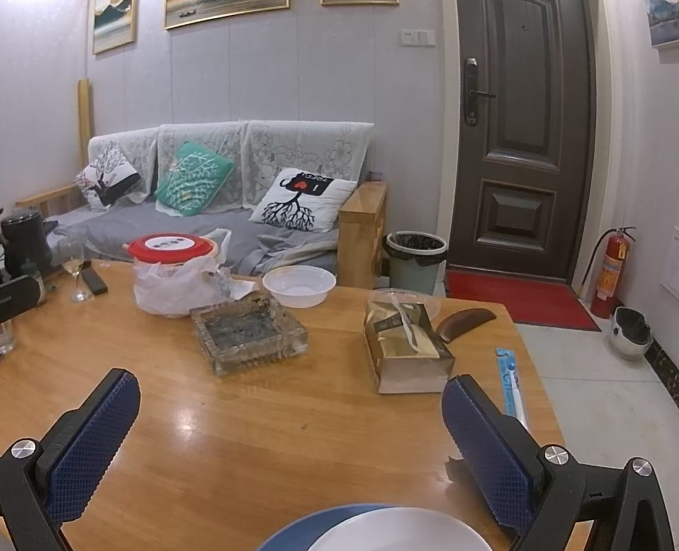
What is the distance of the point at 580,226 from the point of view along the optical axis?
74.20 inches

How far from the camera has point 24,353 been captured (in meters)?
0.44

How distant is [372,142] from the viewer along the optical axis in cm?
176.2

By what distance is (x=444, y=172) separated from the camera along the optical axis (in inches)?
69.30

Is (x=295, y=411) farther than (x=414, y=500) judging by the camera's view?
Yes

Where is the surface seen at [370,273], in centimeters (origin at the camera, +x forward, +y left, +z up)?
(126.6, -10.9, 0.7)

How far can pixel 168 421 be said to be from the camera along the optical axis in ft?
1.27

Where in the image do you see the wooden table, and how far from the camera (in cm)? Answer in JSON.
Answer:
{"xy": [231, 435], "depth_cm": 38.3}

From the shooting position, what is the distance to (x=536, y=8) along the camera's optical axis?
144.9cm

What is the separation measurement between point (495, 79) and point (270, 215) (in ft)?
4.82

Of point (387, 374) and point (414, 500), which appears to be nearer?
point (414, 500)

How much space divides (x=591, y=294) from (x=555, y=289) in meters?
0.25

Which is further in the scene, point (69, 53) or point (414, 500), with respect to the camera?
point (69, 53)

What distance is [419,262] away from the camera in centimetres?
152.2

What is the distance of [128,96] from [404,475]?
246.0cm

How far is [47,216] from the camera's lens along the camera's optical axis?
1.68 m

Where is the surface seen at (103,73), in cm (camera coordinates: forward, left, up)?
(178.2, 153.7, 138.2)

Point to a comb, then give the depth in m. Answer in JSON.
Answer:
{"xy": [466, 324], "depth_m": 0.645}

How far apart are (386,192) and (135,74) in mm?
1727
